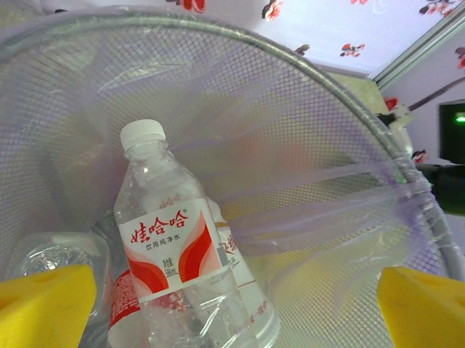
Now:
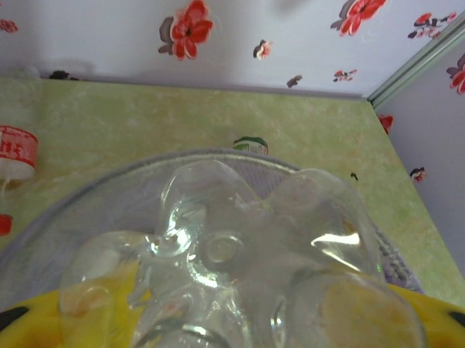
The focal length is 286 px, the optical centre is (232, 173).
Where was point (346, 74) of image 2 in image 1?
[353, 48]
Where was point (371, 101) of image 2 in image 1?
[377, 81]
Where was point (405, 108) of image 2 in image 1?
[411, 90]
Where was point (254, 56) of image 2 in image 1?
[263, 17]
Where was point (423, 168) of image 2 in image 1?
[424, 151]
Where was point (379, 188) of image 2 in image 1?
hidden
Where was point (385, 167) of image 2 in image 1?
hidden
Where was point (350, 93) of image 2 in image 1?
[356, 71]
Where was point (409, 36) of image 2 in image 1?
[420, 11]
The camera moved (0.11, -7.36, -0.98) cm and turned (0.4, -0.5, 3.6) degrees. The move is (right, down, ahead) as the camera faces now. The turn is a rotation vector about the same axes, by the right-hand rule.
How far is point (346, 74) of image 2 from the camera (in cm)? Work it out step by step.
In image 1: (353, 48)
Lens distortion: small
With the camera's turn undone = (353, 48) rotated by (-0.4, 0.5, -3.6) degrees = (348, 43)
Parallax in y = 43 - 74 = -31 px
Pixels from centre = 43 - 173 = -130 px
Depth = (focal length · move down - pixels from centre · move ahead) / parallax = (286 · (-7.36) - (-130) · (-0.98)) / (-31) = (-2104.96 - 127.4) / (-31) = -2232.36 / (-31) = 72.0 cm
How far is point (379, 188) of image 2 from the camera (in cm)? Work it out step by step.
In image 1: hidden, so can't triangulate
Depth ≈ 65.1 cm
